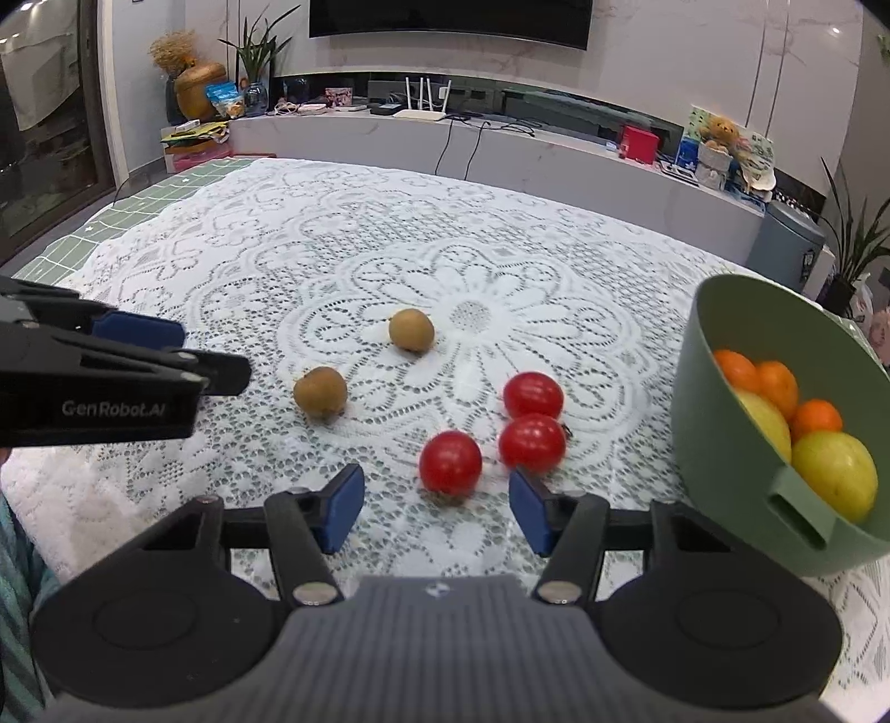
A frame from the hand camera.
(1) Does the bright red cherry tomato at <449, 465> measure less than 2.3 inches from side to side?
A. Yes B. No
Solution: A.
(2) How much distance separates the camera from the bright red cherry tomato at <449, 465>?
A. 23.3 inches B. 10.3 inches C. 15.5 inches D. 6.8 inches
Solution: D.
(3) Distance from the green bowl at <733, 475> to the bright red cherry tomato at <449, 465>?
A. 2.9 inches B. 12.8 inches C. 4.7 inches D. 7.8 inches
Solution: C.
